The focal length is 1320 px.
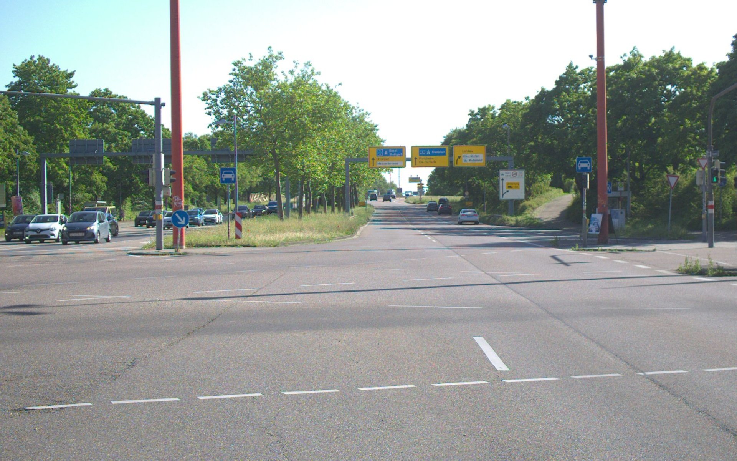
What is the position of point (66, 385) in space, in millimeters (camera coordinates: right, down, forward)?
(-2627, 1394, 11558)

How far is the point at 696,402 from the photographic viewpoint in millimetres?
10736

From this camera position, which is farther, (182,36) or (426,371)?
(182,36)

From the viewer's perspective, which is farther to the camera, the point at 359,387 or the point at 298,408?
the point at 359,387

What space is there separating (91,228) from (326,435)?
170ft

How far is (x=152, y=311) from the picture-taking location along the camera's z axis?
19.4 meters

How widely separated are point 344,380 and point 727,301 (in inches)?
438

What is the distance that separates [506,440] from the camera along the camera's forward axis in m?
8.98

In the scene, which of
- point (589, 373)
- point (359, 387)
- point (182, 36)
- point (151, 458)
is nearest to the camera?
point (151, 458)

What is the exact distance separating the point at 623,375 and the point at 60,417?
5.32 meters

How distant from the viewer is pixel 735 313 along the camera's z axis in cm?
1907

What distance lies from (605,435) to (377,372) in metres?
3.74

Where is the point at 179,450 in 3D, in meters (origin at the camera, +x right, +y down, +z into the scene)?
(-1.22, 1.46, 8.60)

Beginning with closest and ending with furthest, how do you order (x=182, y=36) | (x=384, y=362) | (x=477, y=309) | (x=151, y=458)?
1. (x=151, y=458)
2. (x=384, y=362)
3. (x=477, y=309)
4. (x=182, y=36)

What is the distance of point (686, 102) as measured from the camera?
237 ft

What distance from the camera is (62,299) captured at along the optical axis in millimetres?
21896

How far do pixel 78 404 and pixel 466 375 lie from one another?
3.63 metres

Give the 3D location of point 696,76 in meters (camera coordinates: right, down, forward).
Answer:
(18.09, -8.10, 72.02)

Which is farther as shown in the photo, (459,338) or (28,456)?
(459,338)

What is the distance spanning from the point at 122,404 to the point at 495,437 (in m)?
3.22

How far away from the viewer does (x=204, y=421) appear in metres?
9.66

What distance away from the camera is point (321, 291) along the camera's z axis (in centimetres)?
2379

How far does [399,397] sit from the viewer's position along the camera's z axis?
1096 centimetres
